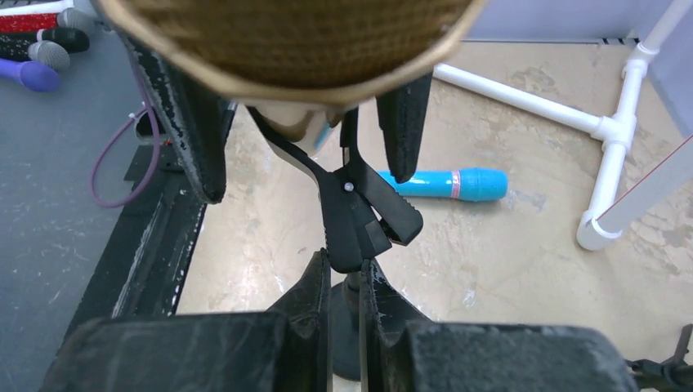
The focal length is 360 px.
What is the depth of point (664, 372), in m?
0.30
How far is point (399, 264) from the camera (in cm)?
44.0
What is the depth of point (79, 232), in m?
0.47
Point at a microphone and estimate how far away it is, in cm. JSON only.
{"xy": [32, 73], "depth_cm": 57.4}
